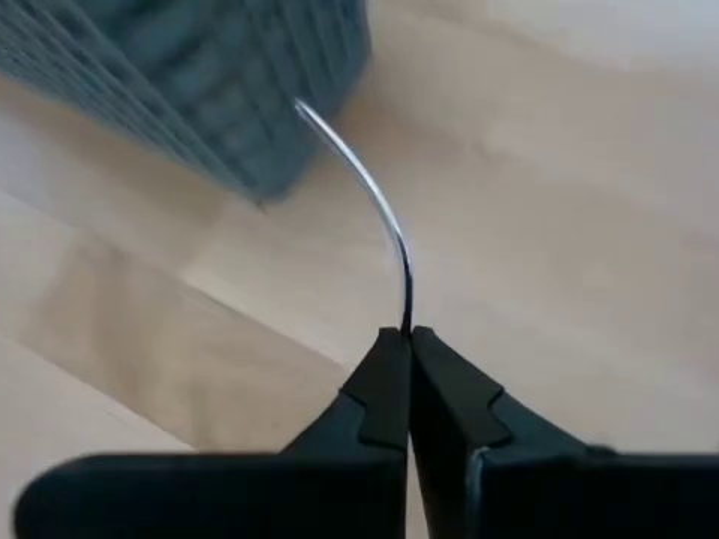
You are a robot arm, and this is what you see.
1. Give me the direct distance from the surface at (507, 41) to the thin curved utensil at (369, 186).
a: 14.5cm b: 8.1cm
b
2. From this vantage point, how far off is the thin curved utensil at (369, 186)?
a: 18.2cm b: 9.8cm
a
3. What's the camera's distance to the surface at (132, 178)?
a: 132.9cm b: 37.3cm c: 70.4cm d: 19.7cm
d
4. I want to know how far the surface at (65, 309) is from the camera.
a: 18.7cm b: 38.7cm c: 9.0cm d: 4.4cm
a
